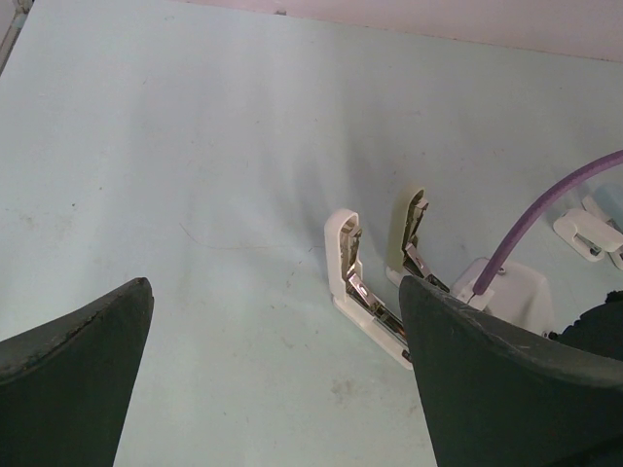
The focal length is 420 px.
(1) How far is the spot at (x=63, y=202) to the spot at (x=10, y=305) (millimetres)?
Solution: 112 mm
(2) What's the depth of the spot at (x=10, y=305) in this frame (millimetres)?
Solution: 351 mm
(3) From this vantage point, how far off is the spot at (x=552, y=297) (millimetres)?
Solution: 482 mm
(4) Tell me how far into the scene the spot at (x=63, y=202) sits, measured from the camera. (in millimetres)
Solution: 408 mm
